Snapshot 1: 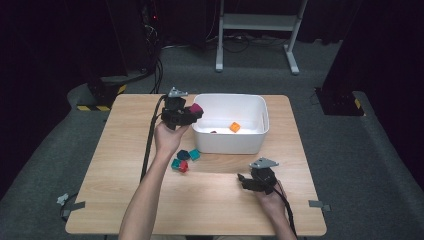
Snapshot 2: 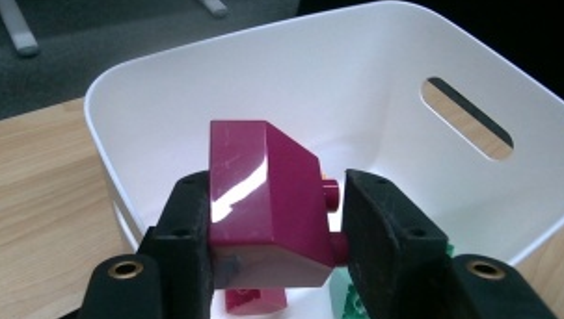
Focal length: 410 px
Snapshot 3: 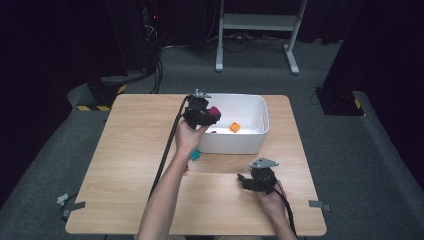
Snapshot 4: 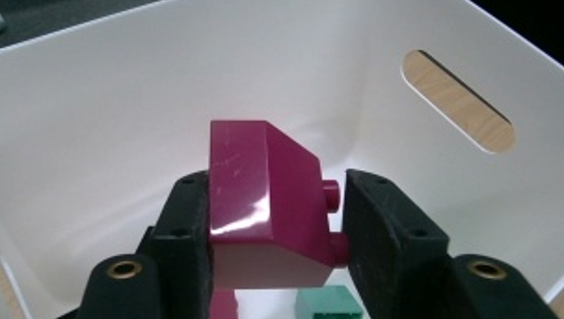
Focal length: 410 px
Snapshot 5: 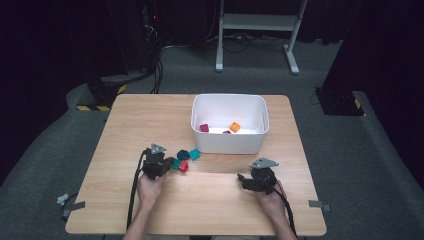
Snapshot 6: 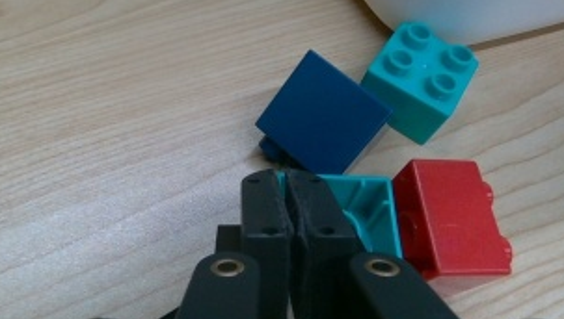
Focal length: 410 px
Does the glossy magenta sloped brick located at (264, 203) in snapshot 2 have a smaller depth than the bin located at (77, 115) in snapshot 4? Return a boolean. true
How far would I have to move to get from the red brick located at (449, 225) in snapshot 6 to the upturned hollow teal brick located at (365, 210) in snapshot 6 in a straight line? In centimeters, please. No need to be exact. about 2cm
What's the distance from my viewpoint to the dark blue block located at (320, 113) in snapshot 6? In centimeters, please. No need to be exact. about 12cm
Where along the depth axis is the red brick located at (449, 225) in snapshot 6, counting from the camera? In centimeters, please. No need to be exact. about 10cm
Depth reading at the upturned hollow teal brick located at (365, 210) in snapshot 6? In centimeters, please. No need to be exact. about 10cm
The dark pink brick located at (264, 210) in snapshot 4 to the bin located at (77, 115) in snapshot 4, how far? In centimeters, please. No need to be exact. about 14cm
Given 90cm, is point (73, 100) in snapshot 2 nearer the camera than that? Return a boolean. true
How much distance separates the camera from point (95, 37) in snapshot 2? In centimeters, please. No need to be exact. about 145cm
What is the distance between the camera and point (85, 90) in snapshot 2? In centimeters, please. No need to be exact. about 128cm
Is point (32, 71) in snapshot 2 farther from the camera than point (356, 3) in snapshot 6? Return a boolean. true
